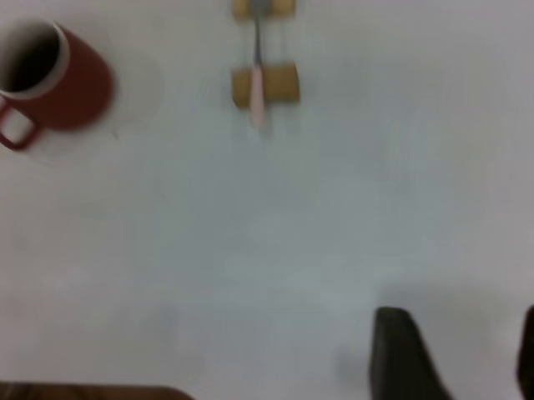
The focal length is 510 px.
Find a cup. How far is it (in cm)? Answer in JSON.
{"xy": [56, 81], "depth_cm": 44.0}
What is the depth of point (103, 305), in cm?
47.2
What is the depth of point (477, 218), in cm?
44.0
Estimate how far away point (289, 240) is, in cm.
46.0
